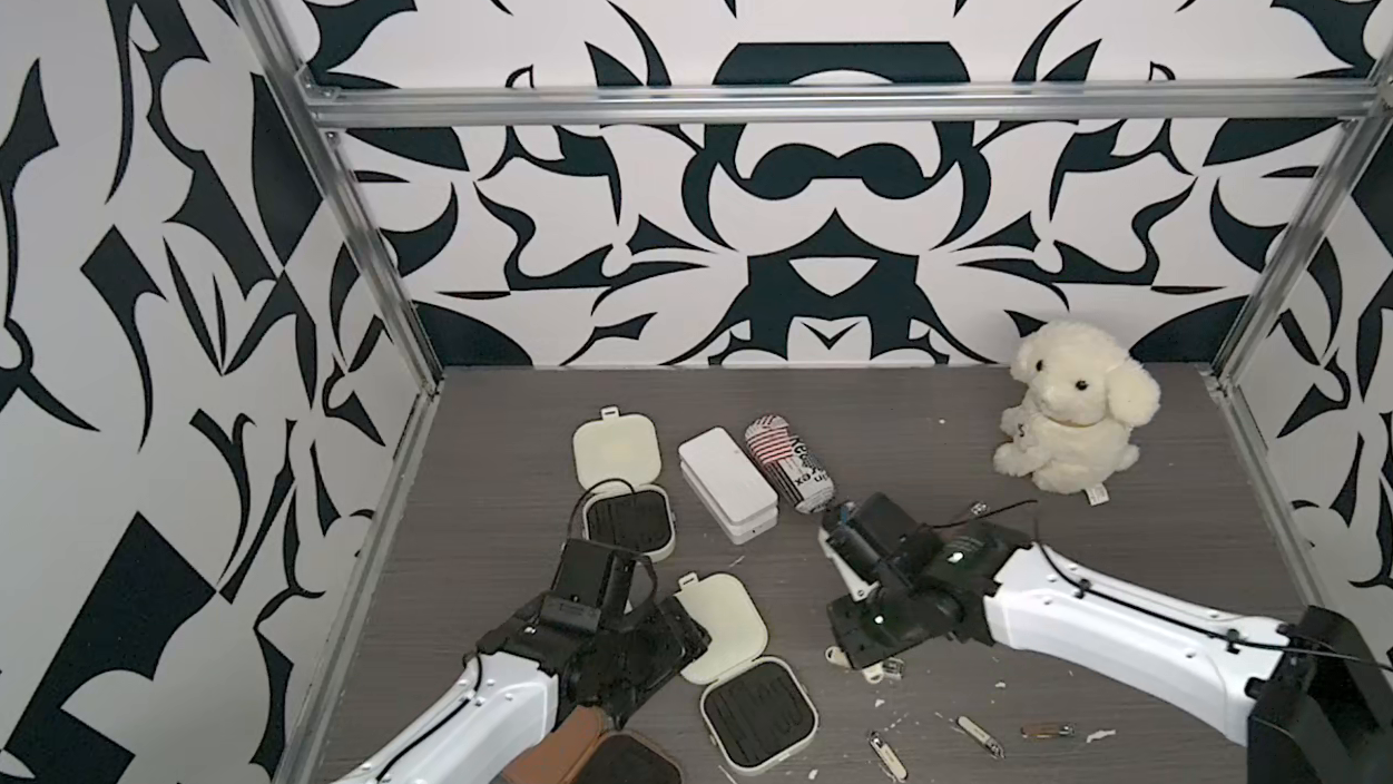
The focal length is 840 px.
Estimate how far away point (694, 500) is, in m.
1.081
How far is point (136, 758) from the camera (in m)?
0.721
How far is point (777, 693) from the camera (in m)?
0.913
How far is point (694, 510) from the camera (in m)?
1.071
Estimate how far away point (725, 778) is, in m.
0.867
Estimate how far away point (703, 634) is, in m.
0.864
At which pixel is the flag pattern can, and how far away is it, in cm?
(806, 482), 106.2 cm
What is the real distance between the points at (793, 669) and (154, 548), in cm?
61.8
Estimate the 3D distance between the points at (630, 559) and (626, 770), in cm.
27.2
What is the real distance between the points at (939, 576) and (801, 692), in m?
0.353
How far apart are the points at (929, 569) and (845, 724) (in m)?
0.346
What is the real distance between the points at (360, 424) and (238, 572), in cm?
28.8
